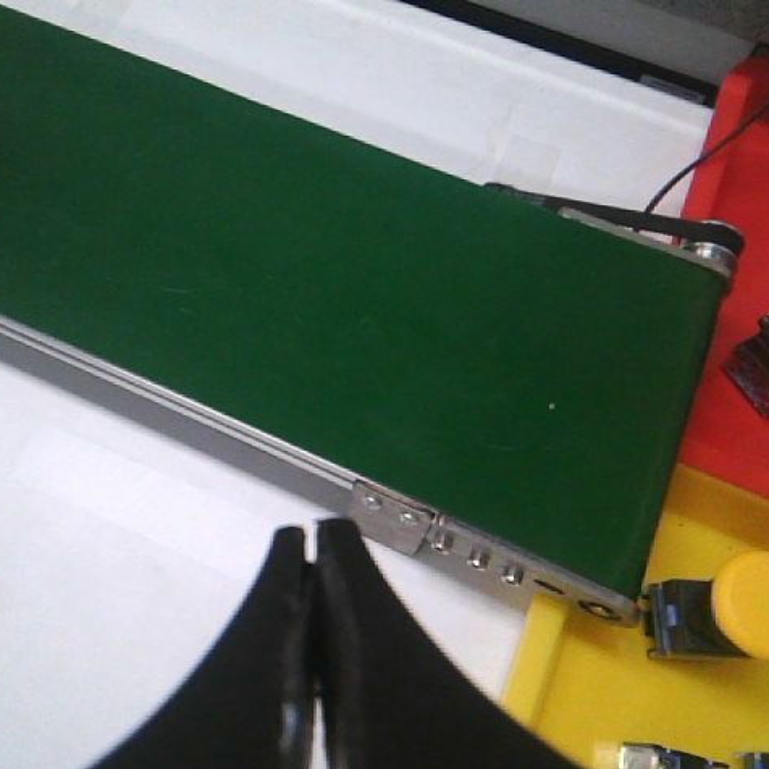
How far does the hand need to go straight ahead to be even with the yellow button near column 768, row 606 in metres? Digits only. -> 0.129
Say how far the tool tip is from the yellow tray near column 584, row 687. [metres] Digits only. -> 0.266
Which way is the yellow button near column 768, row 606, left or right of the gripper jaws? -> right
How far up or down in the gripper frame must the TCP shift to be aligned with the yellow button near column 768, row 606 in metres? Digits only. Use signs: + is up. -> -0.102
